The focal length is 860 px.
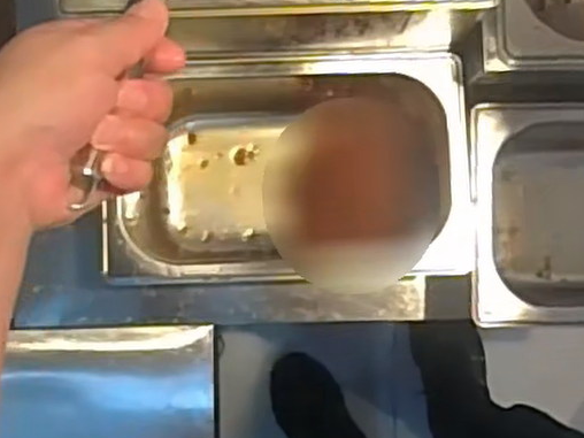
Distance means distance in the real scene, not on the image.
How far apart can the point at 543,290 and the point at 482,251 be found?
12.6cm

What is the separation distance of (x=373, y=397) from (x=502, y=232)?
0.844 meters

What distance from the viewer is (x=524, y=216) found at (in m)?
0.720

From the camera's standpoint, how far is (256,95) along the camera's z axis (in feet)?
2.408

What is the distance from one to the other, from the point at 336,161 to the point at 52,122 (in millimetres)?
392

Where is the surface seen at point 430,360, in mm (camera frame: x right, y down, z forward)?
(235, 238, 1470)

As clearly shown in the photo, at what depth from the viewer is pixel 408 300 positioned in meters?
0.712

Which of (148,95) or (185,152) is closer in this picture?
(148,95)

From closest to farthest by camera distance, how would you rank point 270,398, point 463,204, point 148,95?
point 148,95 → point 463,204 → point 270,398

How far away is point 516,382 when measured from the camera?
56.77 inches

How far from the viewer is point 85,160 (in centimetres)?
40.2

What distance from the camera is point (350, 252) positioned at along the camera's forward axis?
74.3 centimetres

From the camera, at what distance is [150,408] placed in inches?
28.44

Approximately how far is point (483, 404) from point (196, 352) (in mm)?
823

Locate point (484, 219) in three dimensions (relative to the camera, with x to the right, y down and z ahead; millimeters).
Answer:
(140, 0, 624)

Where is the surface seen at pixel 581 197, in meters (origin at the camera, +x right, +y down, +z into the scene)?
(0.242, -0.019, 0.718)

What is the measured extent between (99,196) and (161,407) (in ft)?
1.147

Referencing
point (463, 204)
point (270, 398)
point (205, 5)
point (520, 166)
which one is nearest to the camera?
point (205, 5)

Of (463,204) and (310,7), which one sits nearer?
(310,7)

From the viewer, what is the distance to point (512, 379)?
1443 millimetres

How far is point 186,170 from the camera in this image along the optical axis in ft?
2.360

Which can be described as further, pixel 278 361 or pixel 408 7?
pixel 278 361

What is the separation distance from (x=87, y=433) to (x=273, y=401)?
731 mm
